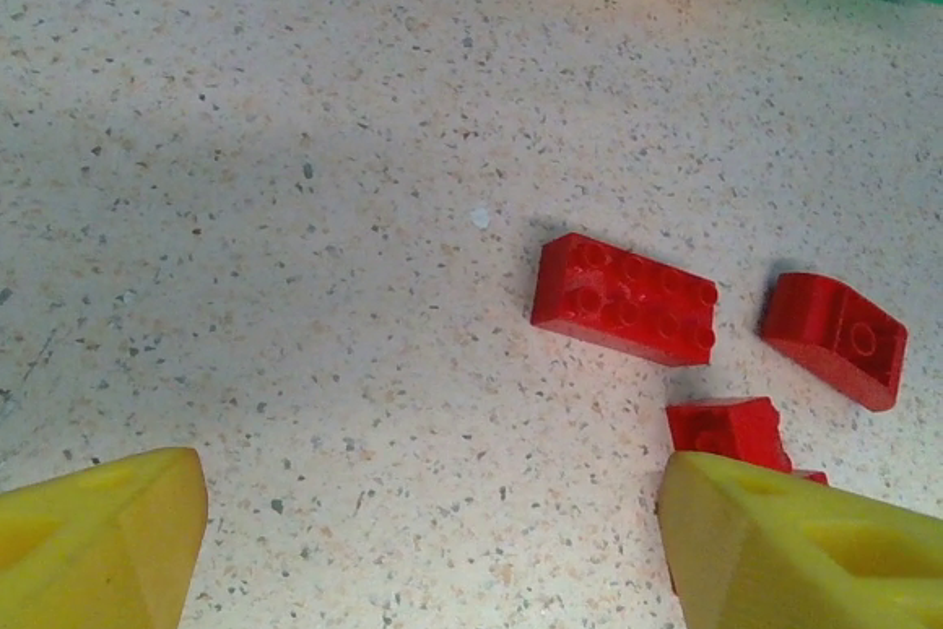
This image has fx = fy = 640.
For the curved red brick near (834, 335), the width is 3.7 centimeters.
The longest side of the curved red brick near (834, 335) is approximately 6.1 centimeters.
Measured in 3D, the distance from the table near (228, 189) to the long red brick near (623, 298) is 13.8 centimeters.
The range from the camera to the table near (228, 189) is 20.2 centimeters.
